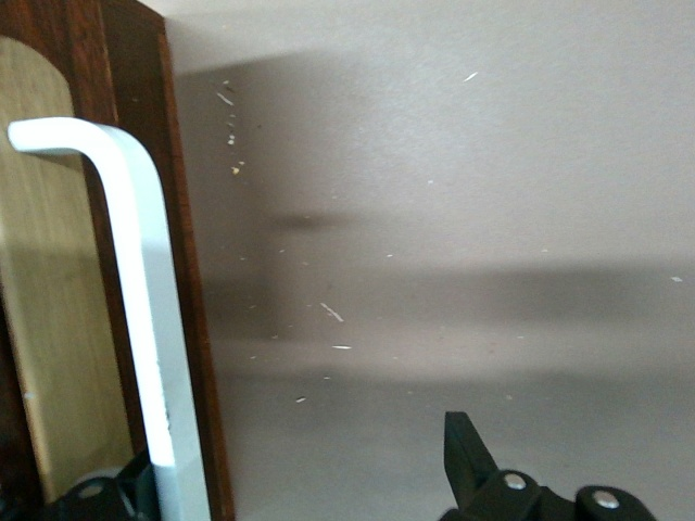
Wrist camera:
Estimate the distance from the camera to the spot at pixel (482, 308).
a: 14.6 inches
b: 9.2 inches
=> b: 9.2 inches
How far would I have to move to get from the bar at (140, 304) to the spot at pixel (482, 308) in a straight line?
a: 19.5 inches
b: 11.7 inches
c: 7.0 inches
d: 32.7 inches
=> c: 7.0 inches
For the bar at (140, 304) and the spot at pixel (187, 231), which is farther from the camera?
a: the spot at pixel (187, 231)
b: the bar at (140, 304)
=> a: the spot at pixel (187, 231)
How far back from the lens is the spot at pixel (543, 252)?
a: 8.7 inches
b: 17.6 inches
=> a: 8.7 inches
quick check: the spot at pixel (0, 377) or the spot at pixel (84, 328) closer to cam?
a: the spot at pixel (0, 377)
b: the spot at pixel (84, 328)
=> a: the spot at pixel (0, 377)
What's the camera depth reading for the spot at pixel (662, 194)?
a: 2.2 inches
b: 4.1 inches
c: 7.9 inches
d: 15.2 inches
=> c: 7.9 inches
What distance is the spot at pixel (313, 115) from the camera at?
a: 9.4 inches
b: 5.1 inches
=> a: 9.4 inches
